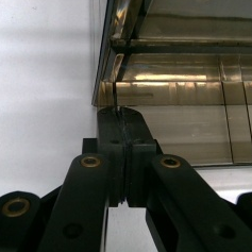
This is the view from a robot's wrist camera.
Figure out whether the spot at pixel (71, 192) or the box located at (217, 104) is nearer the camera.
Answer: the spot at pixel (71, 192)
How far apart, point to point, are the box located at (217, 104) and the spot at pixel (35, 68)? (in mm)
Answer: about 110 millimetres
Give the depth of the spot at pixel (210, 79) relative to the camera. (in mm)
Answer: about 146 millimetres
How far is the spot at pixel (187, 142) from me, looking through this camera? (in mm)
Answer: about 133 millimetres
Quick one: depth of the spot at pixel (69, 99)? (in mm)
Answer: about 135 millimetres
